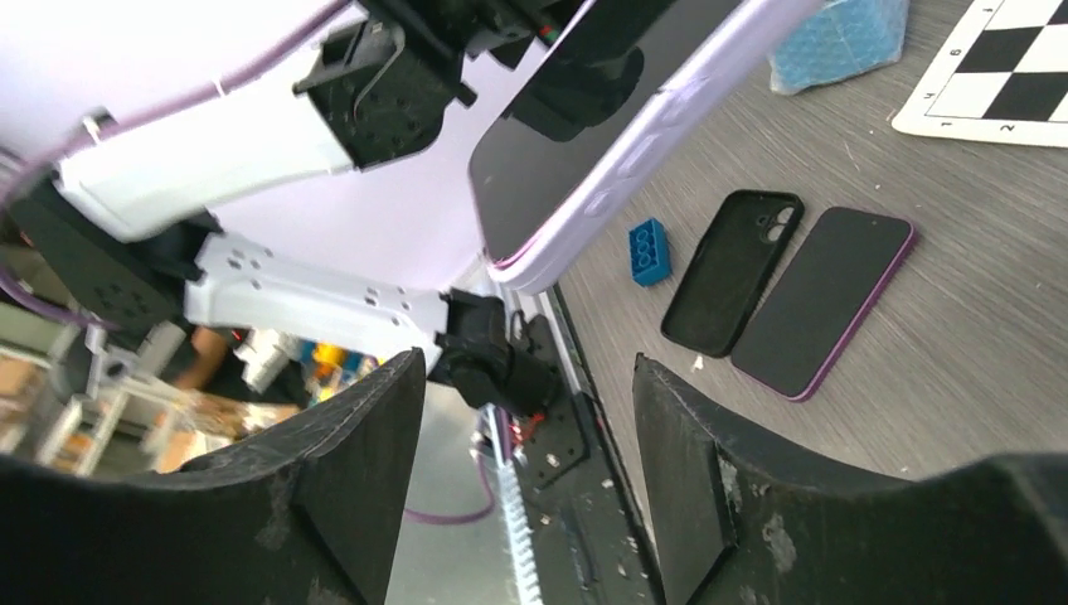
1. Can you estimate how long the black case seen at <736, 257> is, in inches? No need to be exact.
6 inches, roughly.
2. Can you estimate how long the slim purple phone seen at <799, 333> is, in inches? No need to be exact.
6 inches, roughly.
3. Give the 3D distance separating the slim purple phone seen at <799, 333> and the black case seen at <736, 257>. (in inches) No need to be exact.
Approximately 4 inches.
